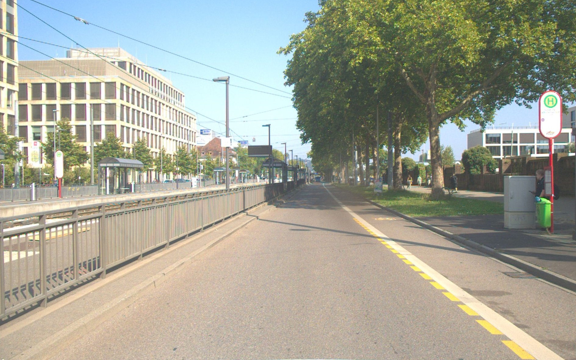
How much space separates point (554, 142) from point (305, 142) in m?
42.4

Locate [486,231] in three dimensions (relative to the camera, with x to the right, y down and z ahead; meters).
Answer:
(5.64, 1.41, 13.99)

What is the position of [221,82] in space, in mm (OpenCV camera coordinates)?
(-2292, -3193, 17005)

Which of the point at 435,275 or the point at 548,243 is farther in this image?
the point at 548,243

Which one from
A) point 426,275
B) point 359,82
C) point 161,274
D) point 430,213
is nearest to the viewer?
point 161,274

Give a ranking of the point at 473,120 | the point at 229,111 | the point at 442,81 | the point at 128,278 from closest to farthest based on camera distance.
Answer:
the point at 128,278 < the point at 229,111 < the point at 442,81 < the point at 473,120

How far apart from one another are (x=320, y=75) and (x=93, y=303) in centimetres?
1950

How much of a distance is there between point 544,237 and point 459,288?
635 centimetres

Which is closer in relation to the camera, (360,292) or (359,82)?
(360,292)

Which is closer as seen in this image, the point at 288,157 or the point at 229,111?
the point at 229,111

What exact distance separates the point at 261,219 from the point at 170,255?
10488mm

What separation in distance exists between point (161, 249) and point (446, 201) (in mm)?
21021

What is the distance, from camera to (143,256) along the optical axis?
8.00 meters

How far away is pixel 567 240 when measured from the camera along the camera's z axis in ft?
38.6

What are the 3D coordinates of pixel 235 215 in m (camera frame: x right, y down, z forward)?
(-1.89, 1.23, 17.89)

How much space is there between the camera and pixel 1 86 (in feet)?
242

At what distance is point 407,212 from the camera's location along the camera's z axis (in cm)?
2148

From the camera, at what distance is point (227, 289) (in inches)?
270

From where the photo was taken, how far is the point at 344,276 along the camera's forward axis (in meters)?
8.08

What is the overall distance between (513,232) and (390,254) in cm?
483

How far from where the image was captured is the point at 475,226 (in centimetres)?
1560

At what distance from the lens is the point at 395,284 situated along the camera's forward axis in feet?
24.6

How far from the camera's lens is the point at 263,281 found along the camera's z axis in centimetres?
761
